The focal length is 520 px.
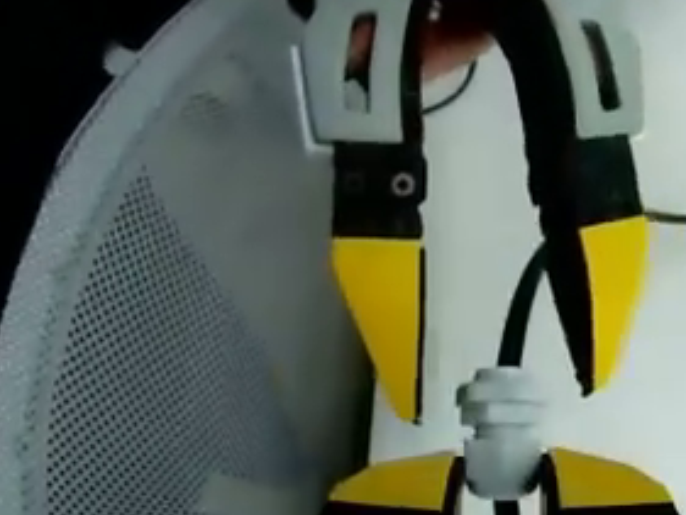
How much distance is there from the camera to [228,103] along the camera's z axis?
0.260 m

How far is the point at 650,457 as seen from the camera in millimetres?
230

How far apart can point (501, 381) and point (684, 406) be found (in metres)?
0.202

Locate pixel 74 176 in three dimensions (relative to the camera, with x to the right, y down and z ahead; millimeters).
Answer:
(-121, -31, 205)

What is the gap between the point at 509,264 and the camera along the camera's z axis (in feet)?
0.981

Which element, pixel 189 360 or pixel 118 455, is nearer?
pixel 118 455

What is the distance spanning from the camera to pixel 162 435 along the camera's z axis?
0.231 m

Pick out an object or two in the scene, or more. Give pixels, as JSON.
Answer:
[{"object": "white plastic cable gland", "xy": [506, 425]}]

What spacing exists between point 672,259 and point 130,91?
321mm

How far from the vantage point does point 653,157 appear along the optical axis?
1.015ft

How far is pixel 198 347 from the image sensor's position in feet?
0.838

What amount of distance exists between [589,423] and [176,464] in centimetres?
21.5

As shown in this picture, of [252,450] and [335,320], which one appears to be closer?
[252,450]

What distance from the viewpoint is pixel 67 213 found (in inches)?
8.00

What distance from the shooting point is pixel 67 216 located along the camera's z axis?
203mm

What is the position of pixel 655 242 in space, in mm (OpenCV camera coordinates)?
(195, -6, 283)

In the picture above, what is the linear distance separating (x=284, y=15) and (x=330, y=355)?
0.195 m

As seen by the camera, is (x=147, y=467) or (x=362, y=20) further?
(x=147, y=467)
